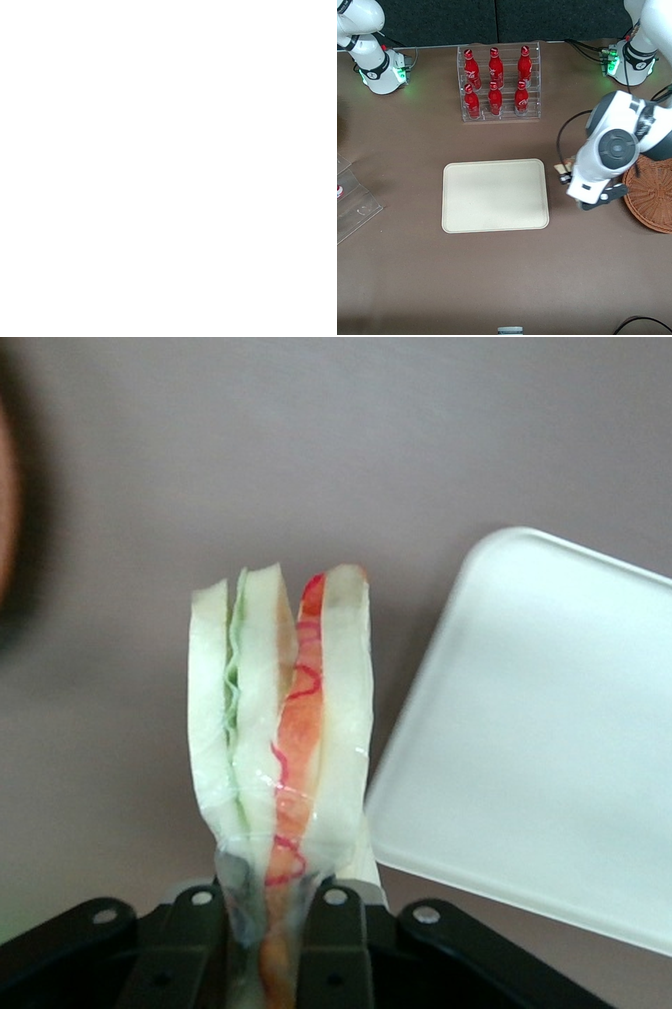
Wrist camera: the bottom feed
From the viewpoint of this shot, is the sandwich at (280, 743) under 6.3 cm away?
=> no
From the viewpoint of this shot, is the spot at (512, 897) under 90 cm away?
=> yes
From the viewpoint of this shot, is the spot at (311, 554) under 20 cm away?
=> no
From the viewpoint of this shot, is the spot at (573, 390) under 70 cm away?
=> yes
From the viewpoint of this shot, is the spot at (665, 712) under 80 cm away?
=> yes
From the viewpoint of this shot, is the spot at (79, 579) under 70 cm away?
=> yes
